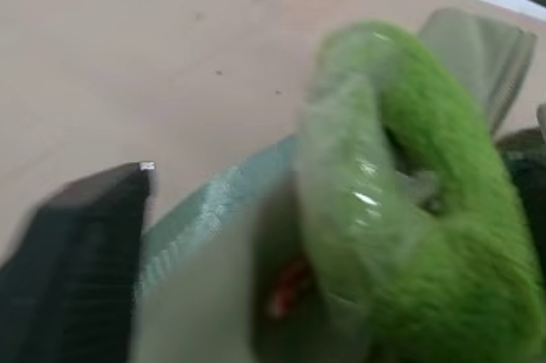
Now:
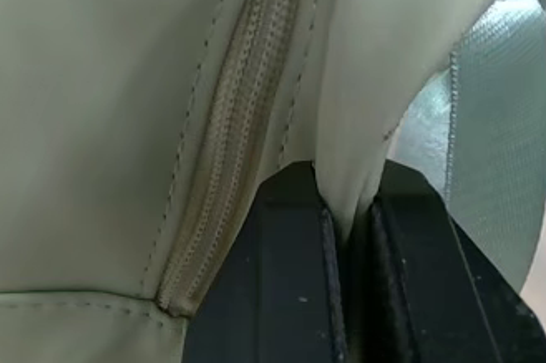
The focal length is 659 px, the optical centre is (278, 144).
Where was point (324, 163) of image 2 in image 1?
out of view
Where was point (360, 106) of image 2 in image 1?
out of view
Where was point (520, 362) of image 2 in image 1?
on the gripper
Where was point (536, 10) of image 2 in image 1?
hidden
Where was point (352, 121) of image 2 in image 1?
out of view
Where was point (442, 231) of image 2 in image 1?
on the gripper
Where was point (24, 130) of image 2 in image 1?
out of view
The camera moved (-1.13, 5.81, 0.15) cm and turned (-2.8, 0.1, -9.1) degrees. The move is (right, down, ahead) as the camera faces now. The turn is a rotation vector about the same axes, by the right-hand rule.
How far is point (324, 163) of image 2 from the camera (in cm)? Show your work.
Match in image 1: out of view, so can't triangulate
Depth by eye ≈ 8.5 cm
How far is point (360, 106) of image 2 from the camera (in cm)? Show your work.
Match in image 1: out of view, so can't triangulate
Depth by eye ≈ 8.2 cm
